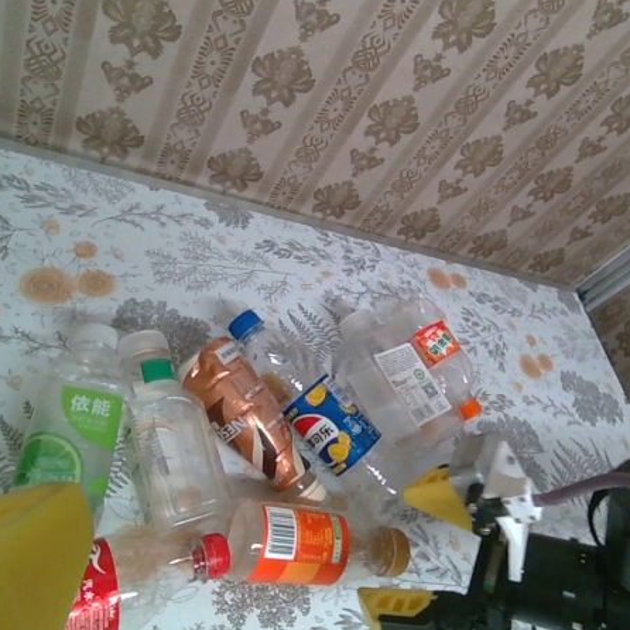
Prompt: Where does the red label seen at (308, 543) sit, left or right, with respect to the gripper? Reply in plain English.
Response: To center on the red label seen at (308, 543), the arm must translate left.

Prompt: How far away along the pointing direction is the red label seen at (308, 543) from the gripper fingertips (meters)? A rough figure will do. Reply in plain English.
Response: The gripper's remaining advance to be level with the red label seen at (308, 543) is 0.22m.

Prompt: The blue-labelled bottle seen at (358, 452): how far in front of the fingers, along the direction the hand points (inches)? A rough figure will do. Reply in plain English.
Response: The forward offset of the blue-labelled bottle seen at (358, 452) from the gripper's fingertips along the gripper's pointing direction is 12in.

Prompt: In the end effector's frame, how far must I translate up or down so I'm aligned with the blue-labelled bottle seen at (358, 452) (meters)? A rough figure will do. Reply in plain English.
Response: The up/down move of the end effector in its own frame that lines it up with the blue-labelled bottle seen at (358, 452) is 0.26m down.

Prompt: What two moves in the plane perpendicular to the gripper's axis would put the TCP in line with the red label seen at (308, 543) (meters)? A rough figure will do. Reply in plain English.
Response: In the end effector's frame, pointing the fingers straight at the red label seen at (308, 543) calls for a shift of 0.04m left and 0.26m down.

